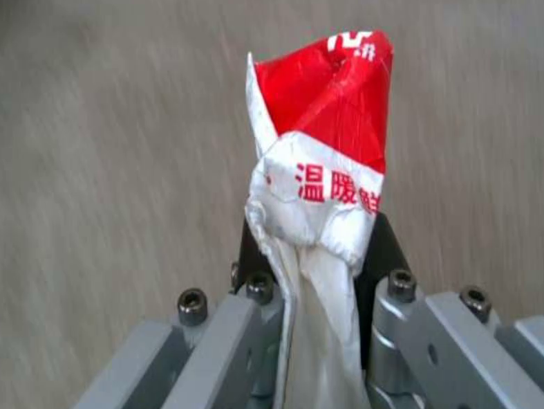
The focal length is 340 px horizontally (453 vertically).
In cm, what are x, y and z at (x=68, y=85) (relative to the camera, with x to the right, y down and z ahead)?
(-19.9, -8.7, 33.3)

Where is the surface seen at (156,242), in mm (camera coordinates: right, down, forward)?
(-78, 19, 230)

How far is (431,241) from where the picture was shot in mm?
204

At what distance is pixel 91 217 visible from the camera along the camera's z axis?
0.25m

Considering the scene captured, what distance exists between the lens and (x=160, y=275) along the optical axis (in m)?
0.22

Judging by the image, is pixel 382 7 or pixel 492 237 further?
pixel 382 7

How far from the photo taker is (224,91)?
0.30 m

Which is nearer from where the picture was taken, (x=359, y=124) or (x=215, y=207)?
(x=359, y=124)

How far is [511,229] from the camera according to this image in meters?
0.20

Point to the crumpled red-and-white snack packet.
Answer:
(319,167)

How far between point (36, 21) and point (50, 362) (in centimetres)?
34.3

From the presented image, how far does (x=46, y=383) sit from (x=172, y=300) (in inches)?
3.00

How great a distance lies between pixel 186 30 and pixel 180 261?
0.700ft

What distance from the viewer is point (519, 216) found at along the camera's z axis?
20.4cm

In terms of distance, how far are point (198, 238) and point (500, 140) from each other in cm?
21.6

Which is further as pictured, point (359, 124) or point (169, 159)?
point (169, 159)

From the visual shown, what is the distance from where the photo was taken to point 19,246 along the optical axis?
0.24 meters

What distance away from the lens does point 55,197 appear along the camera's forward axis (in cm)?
26.3
